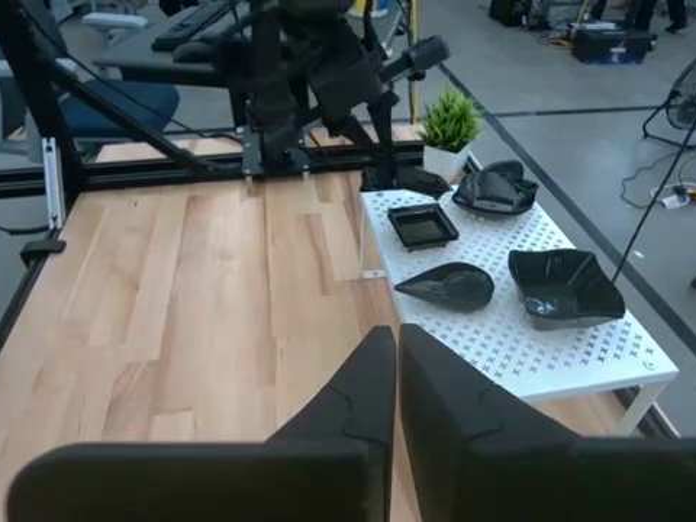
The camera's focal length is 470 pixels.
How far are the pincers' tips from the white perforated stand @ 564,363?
The fingertips are 0.349 m from the white perforated stand @ 564,363.
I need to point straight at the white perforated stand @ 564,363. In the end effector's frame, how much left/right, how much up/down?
Aligning the claw with the white perforated stand @ 564,363 in gripper coordinates takes 0.172 m to the right and 0.168 m down.
